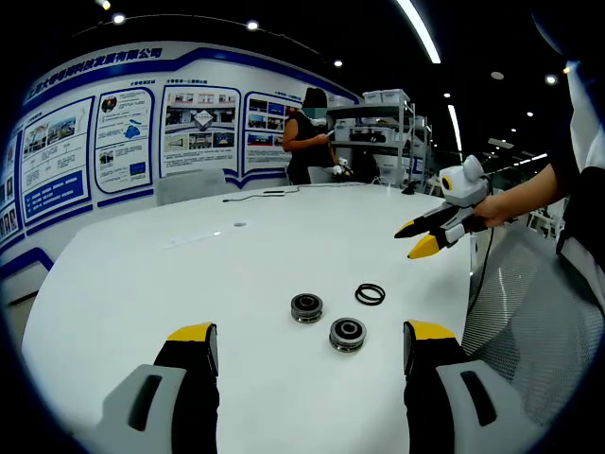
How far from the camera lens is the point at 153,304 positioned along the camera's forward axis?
0.227m

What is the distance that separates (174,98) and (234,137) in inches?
35.36

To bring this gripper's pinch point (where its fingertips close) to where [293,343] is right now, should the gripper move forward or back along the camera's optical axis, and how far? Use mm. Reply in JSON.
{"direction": "forward", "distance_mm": 88}

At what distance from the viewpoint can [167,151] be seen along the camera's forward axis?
155.9 centimetres

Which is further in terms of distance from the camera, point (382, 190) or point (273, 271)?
point (382, 190)

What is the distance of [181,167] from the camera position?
1.740 meters

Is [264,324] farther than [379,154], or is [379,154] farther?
[379,154]

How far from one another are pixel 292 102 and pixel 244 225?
2.583 m

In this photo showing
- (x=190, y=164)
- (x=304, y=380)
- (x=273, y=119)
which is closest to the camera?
(x=304, y=380)

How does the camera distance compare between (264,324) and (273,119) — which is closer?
(264,324)

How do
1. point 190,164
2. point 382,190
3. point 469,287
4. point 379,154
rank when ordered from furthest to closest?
point 379,154 → point 190,164 → point 382,190 → point 469,287

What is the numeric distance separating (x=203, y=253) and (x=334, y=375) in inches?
14.17

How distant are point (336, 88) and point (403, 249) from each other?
11.677 ft

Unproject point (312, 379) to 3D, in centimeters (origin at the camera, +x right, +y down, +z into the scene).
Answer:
(0.4, 14.5, 15.8)

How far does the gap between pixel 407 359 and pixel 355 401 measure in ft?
0.357

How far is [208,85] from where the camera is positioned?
1566 millimetres

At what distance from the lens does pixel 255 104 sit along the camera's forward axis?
2.069 metres

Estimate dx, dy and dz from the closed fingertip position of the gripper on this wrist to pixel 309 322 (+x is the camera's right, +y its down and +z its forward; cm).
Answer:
(-0.1, 5.5, 11.9)

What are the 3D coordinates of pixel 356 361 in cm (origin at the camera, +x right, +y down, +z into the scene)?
(5.2, 13.9, 17.8)

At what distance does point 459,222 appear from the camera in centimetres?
23.2

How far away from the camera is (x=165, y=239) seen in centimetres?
45.2

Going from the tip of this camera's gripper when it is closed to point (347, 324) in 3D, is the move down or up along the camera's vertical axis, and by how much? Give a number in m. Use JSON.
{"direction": "down", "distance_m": 0.048}

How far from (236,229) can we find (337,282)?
35.0 centimetres

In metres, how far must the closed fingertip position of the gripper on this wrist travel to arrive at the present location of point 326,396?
0.098

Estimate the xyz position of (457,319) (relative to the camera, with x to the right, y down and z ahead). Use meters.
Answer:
(0.223, 0.130, 0.217)

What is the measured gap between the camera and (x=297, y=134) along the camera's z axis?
154.7 centimetres

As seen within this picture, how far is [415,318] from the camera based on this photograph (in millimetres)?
235
